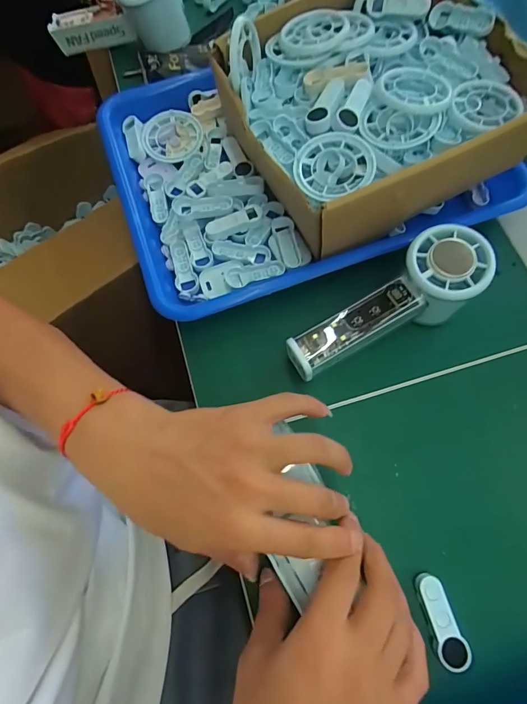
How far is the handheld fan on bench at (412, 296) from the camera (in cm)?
29.1
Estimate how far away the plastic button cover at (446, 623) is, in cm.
24.0
